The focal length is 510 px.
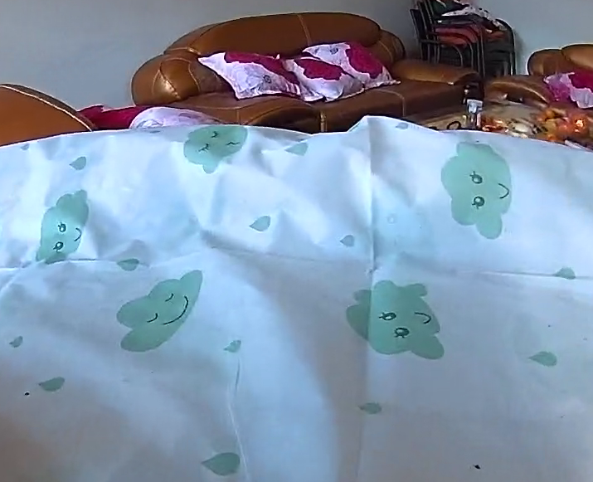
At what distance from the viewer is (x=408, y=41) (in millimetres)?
4209

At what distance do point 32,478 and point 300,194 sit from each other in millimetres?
221

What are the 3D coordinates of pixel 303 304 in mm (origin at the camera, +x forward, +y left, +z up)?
(249, -4, -31)

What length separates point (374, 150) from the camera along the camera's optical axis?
0.32 m

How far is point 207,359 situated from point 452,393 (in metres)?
0.11

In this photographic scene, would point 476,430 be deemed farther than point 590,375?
No

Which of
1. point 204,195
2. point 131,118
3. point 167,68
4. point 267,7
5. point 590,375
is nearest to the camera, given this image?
point 590,375

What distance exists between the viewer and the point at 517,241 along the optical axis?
0.29m

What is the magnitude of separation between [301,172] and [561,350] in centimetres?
18.4

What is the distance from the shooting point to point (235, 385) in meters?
0.20

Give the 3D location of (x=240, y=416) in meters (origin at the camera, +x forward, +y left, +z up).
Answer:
(0.190, 0.022, -0.068)

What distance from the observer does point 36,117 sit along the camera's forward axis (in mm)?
1225

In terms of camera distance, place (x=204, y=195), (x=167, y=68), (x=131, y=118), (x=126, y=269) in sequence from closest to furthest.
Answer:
1. (x=126, y=269)
2. (x=204, y=195)
3. (x=131, y=118)
4. (x=167, y=68)

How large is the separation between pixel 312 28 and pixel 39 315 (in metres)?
3.24

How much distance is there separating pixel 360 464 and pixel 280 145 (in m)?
0.23

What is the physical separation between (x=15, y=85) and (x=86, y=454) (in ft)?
5.03

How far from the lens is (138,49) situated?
2.63 m

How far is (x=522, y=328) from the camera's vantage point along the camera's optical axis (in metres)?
0.23

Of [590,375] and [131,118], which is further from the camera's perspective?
[131,118]

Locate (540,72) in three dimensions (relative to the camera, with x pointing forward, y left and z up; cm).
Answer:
(345.5, -181.8, 139.9)

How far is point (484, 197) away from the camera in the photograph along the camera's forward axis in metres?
0.30

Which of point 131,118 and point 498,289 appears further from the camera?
point 131,118

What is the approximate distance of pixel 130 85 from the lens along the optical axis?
2.65 metres
